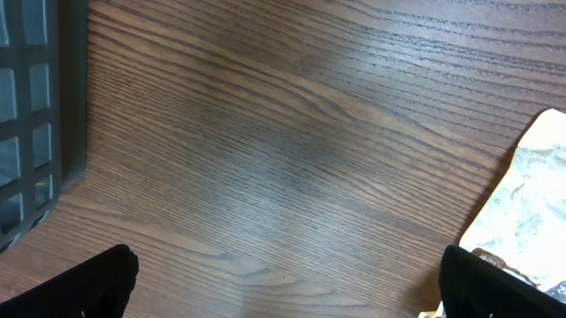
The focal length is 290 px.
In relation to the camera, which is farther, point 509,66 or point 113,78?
point 113,78

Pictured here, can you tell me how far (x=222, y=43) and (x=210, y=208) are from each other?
12.3 centimetres

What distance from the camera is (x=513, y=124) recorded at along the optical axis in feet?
0.579

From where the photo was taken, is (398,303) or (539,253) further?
(398,303)

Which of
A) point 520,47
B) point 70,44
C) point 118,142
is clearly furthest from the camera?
point 118,142

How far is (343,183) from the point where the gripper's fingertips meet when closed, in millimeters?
120

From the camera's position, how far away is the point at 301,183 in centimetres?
21.1

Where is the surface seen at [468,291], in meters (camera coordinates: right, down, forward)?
(0.049, 0.035, 0.075)

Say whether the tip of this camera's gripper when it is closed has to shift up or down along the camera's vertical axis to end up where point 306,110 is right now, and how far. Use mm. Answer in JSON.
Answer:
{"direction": "up", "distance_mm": 67}

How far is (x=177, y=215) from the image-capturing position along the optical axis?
0.237 meters

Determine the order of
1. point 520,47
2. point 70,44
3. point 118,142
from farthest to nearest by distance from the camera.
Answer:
point 118,142 → point 70,44 → point 520,47

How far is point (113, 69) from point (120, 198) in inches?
4.12

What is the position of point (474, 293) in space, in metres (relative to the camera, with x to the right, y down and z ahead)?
(0.049, 0.034, 0.073)

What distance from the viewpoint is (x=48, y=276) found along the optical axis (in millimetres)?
288

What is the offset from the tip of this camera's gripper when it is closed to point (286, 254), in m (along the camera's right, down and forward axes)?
(0.003, 0.044, 0.139)

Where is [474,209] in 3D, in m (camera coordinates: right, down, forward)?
(0.133, 0.035, 0.199)

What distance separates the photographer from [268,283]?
0.248 meters

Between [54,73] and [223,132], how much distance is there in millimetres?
103

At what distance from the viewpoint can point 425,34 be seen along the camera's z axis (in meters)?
0.166

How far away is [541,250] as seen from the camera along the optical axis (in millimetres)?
188

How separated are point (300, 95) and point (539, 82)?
141mm

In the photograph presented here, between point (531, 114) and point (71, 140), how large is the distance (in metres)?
0.307

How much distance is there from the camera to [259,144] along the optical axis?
20.4cm

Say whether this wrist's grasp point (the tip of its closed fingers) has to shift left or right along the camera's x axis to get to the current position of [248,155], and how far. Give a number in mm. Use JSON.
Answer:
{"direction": "left", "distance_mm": 24}

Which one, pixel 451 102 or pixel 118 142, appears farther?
pixel 118 142

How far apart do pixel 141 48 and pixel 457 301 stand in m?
0.216

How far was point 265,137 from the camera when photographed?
0.202 m
